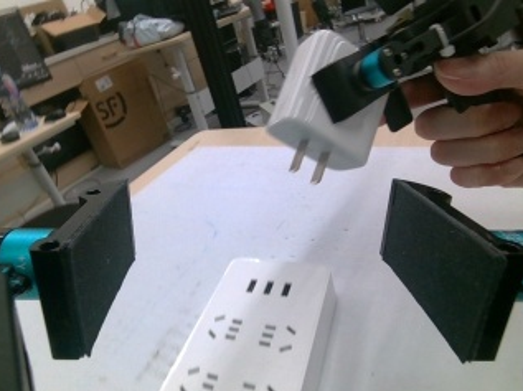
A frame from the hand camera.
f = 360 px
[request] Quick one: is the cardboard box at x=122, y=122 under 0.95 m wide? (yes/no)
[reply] Yes.
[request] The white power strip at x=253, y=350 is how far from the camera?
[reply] 0.23 m.
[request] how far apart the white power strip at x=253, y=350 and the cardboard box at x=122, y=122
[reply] 2.55 m.
